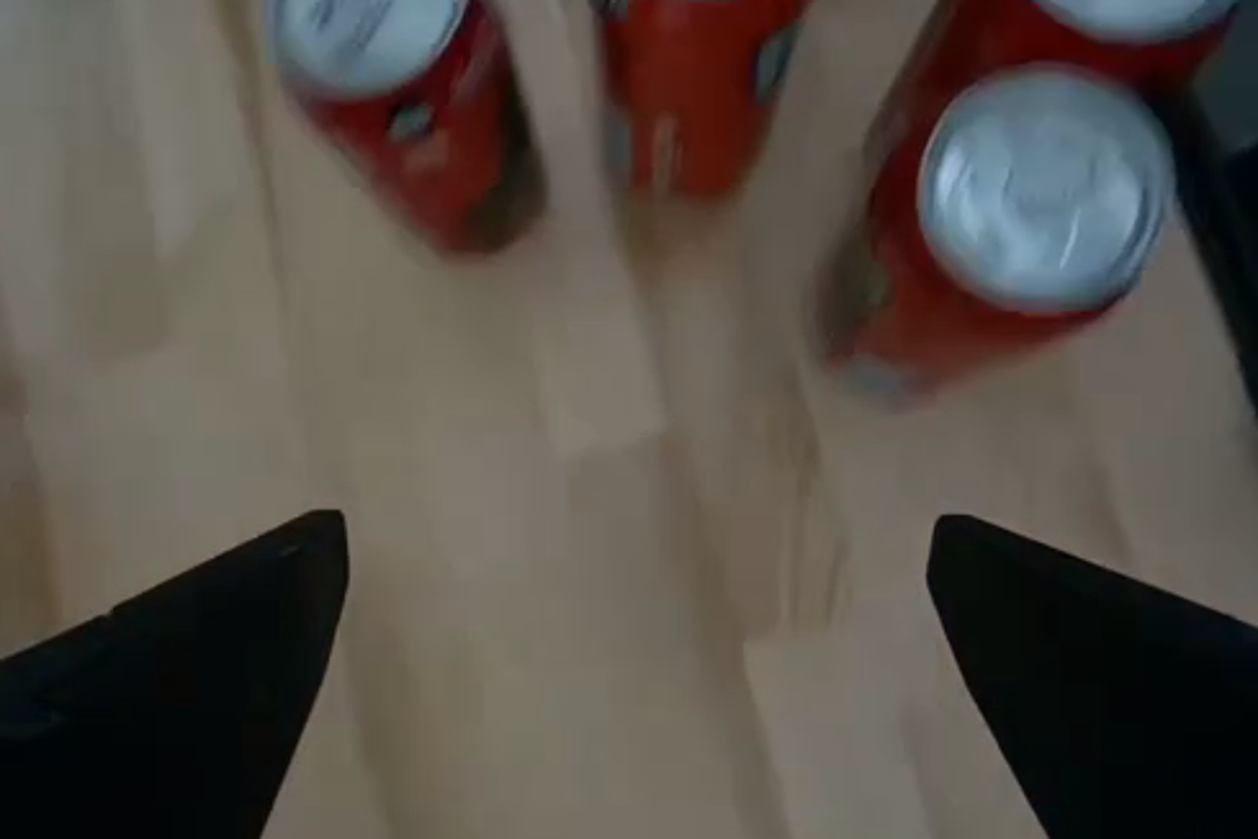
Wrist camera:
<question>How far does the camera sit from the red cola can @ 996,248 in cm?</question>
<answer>18.4 centimetres</answer>
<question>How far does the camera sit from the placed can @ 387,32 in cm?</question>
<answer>20.6 centimetres</answer>
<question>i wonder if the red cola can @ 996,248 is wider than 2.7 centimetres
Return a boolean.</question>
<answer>True</answer>
